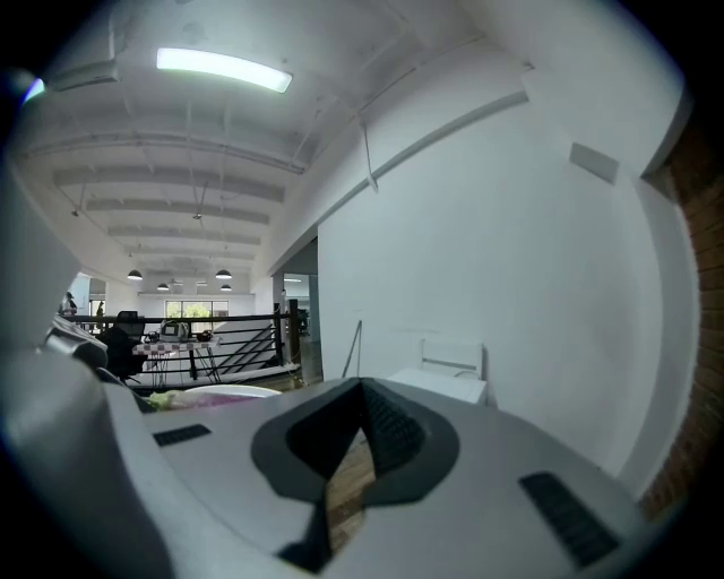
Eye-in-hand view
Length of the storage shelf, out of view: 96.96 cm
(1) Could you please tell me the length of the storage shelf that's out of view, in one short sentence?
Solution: The storage shelf is 96.96 cm long.
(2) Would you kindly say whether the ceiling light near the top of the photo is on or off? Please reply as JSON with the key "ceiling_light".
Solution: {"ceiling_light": "on"}
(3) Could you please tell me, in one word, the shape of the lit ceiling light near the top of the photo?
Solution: Rectangular
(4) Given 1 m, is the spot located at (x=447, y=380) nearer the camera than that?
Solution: yep
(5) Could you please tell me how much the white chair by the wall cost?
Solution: I'm sorry, but the photo can't show what the white chair cost.
